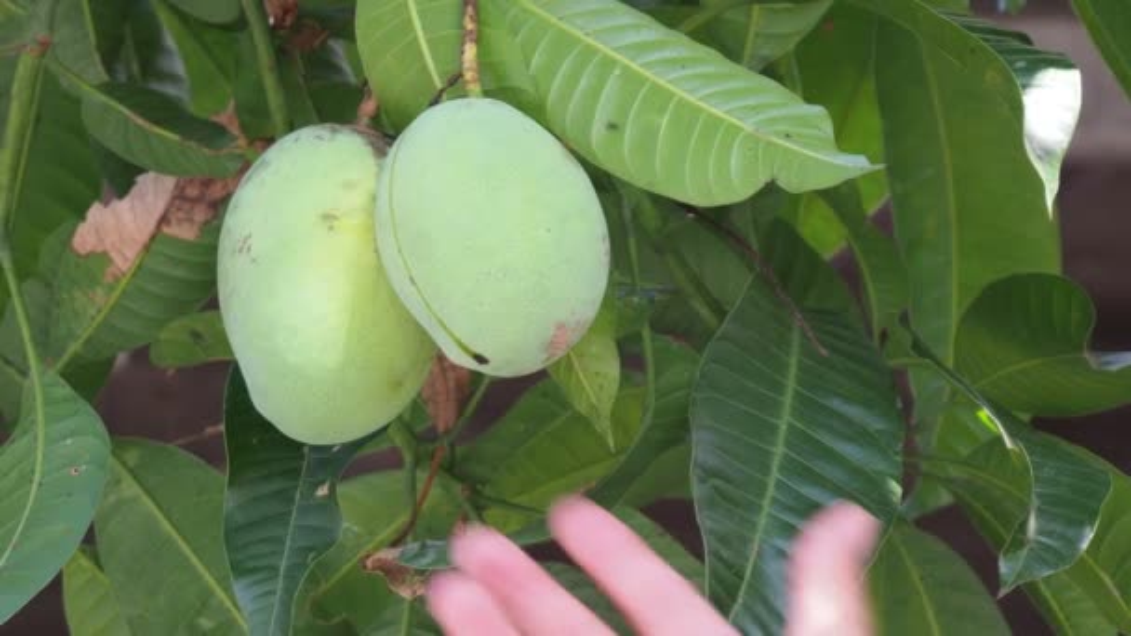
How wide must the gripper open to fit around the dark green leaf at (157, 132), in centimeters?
2.9

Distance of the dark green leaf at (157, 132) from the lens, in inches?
36.4

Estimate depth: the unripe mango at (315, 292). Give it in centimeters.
80.4

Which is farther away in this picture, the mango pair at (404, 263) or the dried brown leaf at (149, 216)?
dried brown leaf

